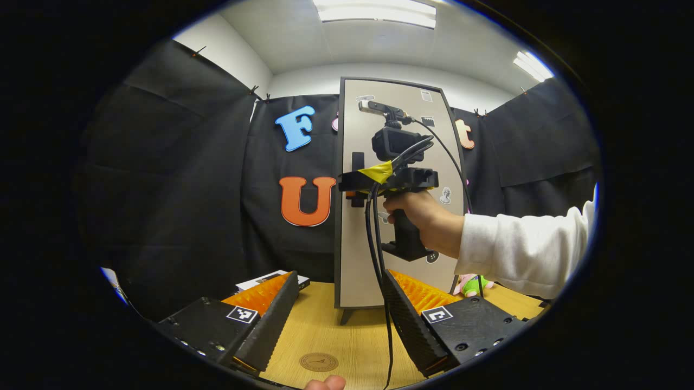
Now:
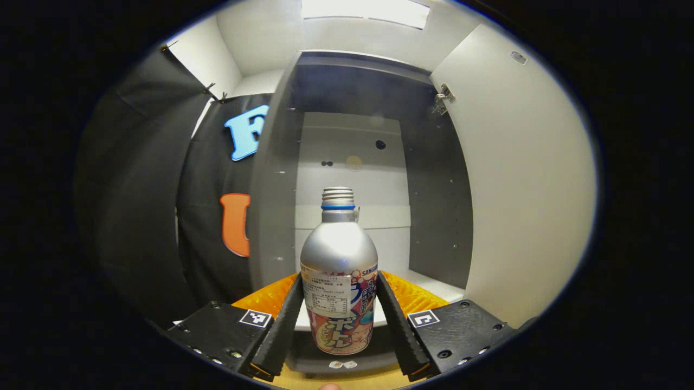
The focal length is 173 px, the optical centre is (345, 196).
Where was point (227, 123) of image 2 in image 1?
[278, 121]
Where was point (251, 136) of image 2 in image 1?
[300, 132]
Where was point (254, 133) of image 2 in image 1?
[302, 129]
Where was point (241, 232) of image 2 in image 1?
[297, 207]
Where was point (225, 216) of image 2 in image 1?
[283, 195]
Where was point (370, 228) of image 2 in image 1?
hidden
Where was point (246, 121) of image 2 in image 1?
[294, 119]
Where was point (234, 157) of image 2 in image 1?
[288, 148]
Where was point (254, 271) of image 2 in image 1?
[335, 213]
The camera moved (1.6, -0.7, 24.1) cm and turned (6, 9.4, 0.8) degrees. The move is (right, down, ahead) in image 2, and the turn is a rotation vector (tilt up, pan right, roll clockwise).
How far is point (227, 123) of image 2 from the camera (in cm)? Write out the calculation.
In image 1: (278, 121)
Lens distortion: too large to triangulate
Depth ≈ 66.6 cm
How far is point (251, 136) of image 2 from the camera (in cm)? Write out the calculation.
In image 1: (300, 132)
Lens distortion: too large to triangulate
Depth ≈ 69.0 cm
